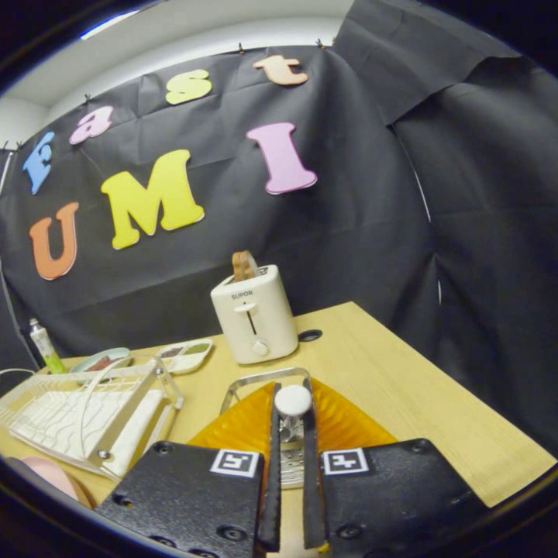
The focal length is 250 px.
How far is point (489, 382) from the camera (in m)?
0.542
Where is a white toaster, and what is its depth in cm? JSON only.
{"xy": [255, 314], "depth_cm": 39.2}
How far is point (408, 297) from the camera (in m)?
0.766
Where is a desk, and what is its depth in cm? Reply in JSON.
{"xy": [410, 387], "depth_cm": 25.2}
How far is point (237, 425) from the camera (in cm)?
9.3
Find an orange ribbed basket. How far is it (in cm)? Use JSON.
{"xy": [344, 422], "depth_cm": 9.5}
